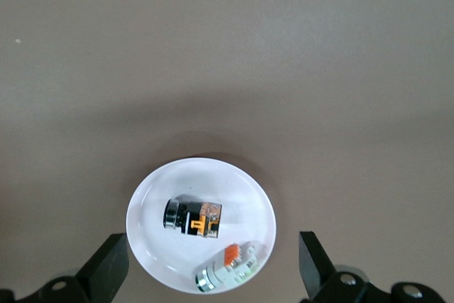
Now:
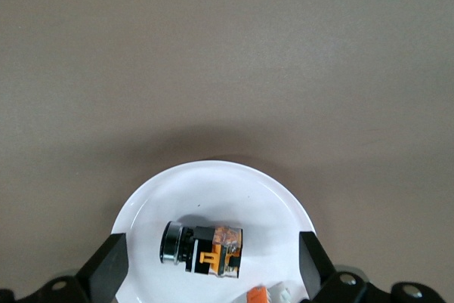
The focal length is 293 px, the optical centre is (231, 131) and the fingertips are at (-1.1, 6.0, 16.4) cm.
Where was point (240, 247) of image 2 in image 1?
[219, 217]
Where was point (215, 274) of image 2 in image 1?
[201, 235]
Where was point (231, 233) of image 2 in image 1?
[213, 208]
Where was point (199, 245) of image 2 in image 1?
[190, 215]
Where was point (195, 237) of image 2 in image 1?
[187, 210]
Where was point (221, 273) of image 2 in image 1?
[205, 234]
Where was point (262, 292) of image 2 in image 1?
[235, 248]
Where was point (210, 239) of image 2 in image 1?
[198, 212]
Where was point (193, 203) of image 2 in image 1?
[187, 186]
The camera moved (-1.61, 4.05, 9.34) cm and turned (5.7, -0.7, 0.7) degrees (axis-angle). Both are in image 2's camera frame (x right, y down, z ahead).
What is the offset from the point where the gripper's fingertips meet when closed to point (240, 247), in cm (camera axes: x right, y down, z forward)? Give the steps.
In image 1: (219, 217)
Lens distortion: small
Corrected for the turn = (219, 217) rotated by (-5.7, 0.7, -0.7) degrees = (223, 250)
Parallax in x = 223 - 240 = -17 px
Pixels from centre = 223 - 231 = -8 px
Depth = (focal length * move right - pixels from centre * move ahead) / parallax = (293 * (-1.61) - (-8) * 9.34) / (-17) = (-471.73 - (-74.72)) / (-17) = -397.01 / (-17) = 23.4 cm
Right of the camera = (x - centre x) * depth / focal length = (240 - 231) * 23.4 / 293 = 0.7 cm
Down from the camera = (y - centre y) * depth / focal length = (247 - 131) * 23.4 / 293 = 9.3 cm
From the fingertips = (right, down, depth) - fingertips = (0.7, 9.3, 23.4) - (-1.1, 6.0, 16.4) = (1.8, 3.3, 7.0) cm
Between the fingers? no
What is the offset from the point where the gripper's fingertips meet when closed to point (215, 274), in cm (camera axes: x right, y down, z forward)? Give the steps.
In image 1: (201, 235)
Lens distortion: small
Corrected for the turn = (201, 235) rotated by (-5.7, 0.7, -0.7) degrees = (205, 269)
Parallax in x = 205 - 215 = -10 px
Pixels from centre = 205 - 231 = -26 px
Depth = (focal length * move right - pixels from centre * move ahead) / parallax = (293 * (-1.61) - (-26) * 9.34) / (-10) = (-471.73 - (-242.84)) / (-10) = -228.89 / (-10) = 22.9 cm
Right of the camera = (x - centre x) * depth / focal length = (215 - 231) * 22.9 / 293 = -1.3 cm
Down from the camera = (y - centre y) * depth / focal length = (274 - 131) * 22.9 / 293 = 11.2 cm
From the fingertips = (right, down, depth) - fingertips = (-1.3, 11.2, 22.9) - (-1.1, 6.0, 16.4) = (-0.2, 5.2, 6.5) cm
Between the fingers? no
